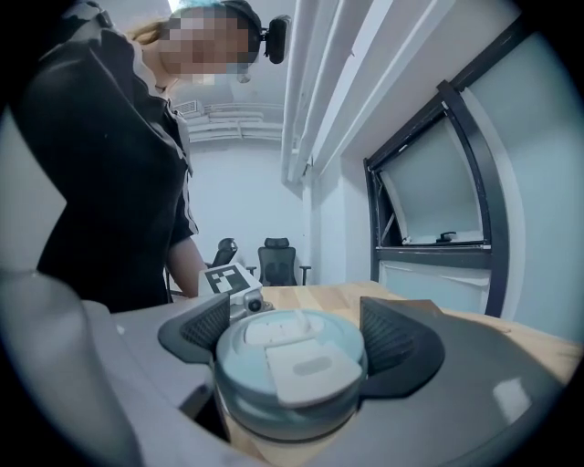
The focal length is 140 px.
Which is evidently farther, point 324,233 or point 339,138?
point 324,233

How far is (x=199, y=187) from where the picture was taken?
2.057 m

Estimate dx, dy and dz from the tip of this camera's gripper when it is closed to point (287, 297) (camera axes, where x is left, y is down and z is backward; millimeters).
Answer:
(19, 241, -470)

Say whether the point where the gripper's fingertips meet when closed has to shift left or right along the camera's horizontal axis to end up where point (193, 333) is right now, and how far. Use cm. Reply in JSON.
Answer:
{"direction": "left", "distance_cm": 4.1}

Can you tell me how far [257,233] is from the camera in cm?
212.0

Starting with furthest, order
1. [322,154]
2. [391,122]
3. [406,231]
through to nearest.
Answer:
[322,154] → [406,231] → [391,122]

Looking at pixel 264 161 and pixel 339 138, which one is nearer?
pixel 339 138

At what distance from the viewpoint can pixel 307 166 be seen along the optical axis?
1.781 m

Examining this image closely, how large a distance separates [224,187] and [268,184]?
74.8 cm

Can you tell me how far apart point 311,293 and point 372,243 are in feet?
2.700

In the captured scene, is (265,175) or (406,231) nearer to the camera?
(406,231)

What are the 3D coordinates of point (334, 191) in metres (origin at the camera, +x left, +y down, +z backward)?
(-0.427, -0.431, -1.381)

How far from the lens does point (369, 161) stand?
1166 millimetres

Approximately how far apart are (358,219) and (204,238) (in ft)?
7.214

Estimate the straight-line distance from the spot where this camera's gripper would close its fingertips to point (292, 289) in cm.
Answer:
63.4

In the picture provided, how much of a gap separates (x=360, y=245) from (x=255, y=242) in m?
1.541

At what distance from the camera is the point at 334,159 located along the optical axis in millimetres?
1344

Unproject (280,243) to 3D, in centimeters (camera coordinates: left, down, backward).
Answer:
(19.0, 17.3, -195.6)

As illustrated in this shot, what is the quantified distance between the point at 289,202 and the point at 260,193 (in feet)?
1.652

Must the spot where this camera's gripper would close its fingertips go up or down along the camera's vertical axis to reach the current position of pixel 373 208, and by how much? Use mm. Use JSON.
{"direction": "up", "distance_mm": 270}

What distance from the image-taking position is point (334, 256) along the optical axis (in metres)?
1.346

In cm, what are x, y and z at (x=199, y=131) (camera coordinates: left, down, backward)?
(166.8, -177.3, -182.0)

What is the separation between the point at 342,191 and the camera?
117.4cm

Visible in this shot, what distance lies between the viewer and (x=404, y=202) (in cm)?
101.3

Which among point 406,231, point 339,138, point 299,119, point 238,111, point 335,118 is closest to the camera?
point 335,118

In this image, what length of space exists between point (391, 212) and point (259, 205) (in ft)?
5.991

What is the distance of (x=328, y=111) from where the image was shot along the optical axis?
109.4 centimetres
